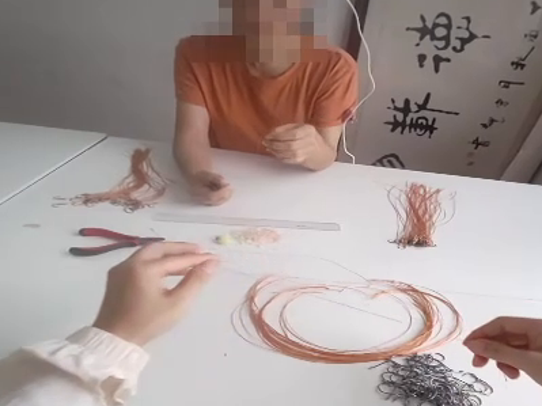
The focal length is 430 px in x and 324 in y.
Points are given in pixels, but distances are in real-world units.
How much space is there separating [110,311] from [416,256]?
49.7cm

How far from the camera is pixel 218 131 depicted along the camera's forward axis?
1073mm

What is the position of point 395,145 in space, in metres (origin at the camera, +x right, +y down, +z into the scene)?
(0.545, -0.314, 1.943)

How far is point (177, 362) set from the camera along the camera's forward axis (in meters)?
0.447

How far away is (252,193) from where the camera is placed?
0.874m

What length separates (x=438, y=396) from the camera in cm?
38.3

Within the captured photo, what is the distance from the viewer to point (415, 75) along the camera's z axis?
1.737m

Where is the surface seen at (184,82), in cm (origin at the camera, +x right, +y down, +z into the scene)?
(-16.5, -30.3, 101.9)

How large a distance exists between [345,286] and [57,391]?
15.10 inches

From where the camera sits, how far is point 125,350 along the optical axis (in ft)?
1.038

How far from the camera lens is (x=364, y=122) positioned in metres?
1.871

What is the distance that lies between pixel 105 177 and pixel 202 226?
275mm

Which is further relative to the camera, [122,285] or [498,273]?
[498,273]

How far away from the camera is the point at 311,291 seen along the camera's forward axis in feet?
1.821

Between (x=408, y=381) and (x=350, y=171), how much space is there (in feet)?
2.414

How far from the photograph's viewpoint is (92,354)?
1.004ft

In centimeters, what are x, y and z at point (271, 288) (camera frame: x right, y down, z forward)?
(0.0, 15.1, 56.2)

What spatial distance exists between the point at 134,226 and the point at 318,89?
51.6 cm

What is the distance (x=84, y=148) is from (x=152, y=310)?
30.56 inches
